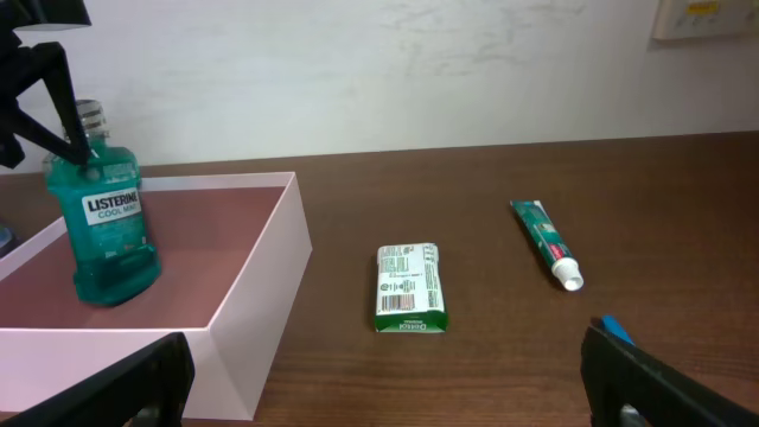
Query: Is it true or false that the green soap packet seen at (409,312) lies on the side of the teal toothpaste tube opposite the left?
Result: False.
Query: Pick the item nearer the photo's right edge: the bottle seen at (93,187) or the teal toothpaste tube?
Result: The teal toothpaste tube.
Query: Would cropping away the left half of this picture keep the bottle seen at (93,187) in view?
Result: No.
